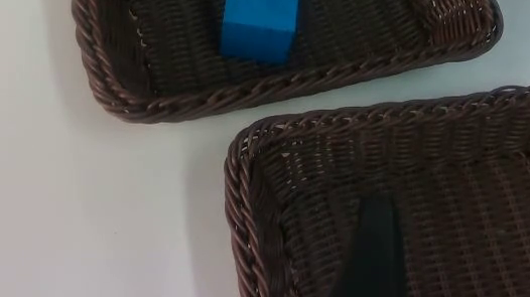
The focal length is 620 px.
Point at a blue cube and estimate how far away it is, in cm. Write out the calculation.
Position in the image: (260, 11)
Edge pixels: (224, 8), (296, 19)
Apparent size = √((296 − 224)² + (19 − 8)²) = 73 px
Real size ≈ 4.9 cm
Distance from the camera = focal length × real size ÷ apparent size = 620 × 4.9 ÷ 73 = 41.6 cm
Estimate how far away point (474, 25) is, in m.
0.47
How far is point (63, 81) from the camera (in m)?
0.44
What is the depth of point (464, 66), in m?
0.52
